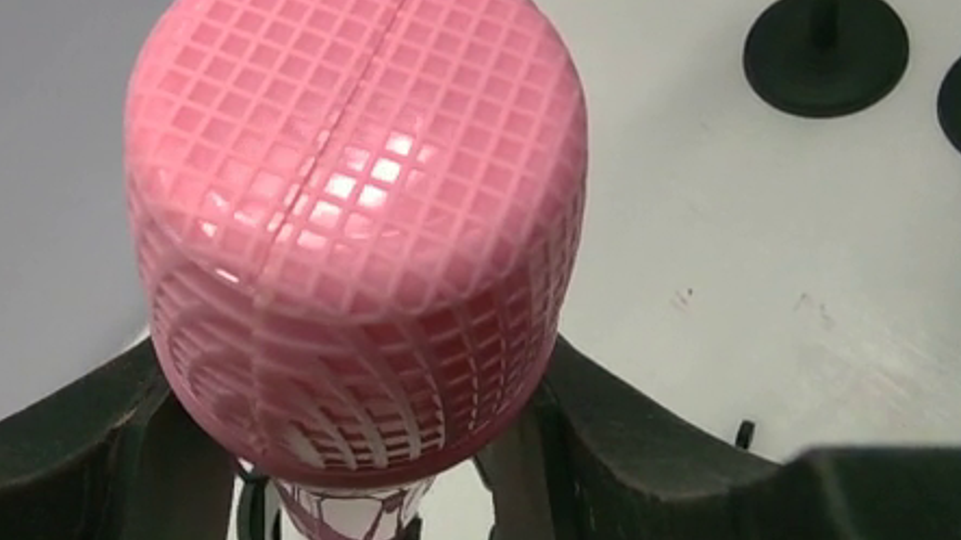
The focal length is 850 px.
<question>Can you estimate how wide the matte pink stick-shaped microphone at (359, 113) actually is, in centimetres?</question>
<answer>5.4</answer>
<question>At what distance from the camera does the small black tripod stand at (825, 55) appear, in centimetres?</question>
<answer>61.0</answer>
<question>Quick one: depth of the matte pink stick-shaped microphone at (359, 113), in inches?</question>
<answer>3.1</answer>
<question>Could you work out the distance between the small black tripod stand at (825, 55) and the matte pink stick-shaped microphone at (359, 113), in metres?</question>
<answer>0.620</answer>
